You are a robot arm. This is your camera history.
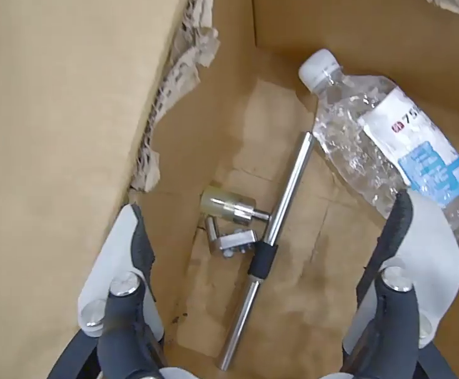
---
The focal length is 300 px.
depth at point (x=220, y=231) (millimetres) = 279
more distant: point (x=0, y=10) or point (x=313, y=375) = point (x=313, y=375)
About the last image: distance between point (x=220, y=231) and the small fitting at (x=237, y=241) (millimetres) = 24
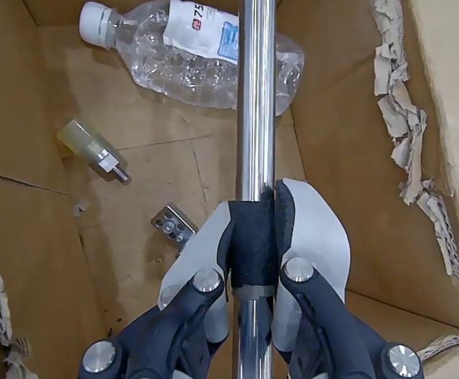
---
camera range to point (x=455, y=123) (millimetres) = 163
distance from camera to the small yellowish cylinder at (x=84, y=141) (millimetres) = 249
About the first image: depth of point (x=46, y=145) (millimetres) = 135
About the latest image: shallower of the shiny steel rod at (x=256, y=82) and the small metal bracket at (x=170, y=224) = shiny steel rod
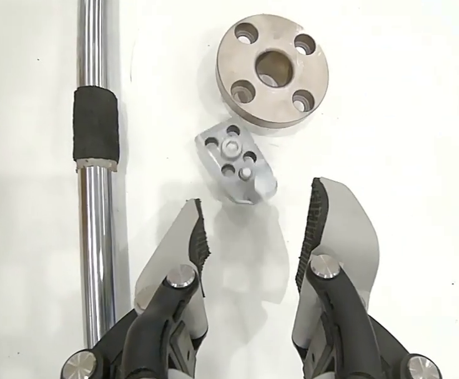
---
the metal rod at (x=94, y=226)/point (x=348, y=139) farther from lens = point (x=348, y=139)
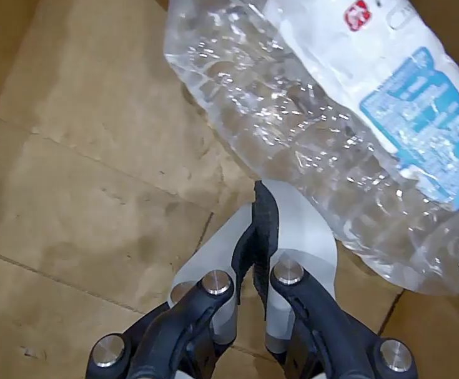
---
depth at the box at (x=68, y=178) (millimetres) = 146
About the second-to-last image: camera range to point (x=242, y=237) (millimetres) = 157
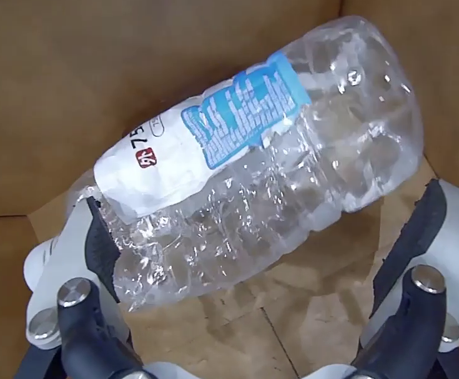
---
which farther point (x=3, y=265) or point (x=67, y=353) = point (x=3, y=265)
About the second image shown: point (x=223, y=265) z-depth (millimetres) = 99
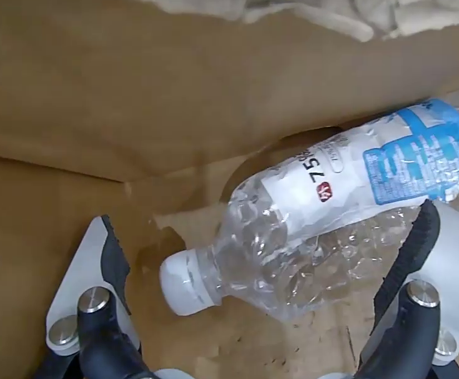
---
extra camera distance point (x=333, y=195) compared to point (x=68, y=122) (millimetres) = 28
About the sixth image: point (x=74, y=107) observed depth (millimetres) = 89
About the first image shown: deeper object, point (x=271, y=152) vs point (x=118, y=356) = point (x=271, y=152)
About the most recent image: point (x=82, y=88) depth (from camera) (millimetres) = 80
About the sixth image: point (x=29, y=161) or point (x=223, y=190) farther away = point (x=223, y=190)
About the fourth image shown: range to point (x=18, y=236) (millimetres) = 148
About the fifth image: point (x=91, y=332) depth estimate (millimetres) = 74
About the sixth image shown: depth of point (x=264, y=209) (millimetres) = 129
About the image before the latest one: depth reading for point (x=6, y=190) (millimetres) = 176
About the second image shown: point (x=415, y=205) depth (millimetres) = 183
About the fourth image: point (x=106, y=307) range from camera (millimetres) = 150
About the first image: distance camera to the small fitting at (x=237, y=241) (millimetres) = 262
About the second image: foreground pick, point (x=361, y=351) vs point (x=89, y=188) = point (x=361, y=351)
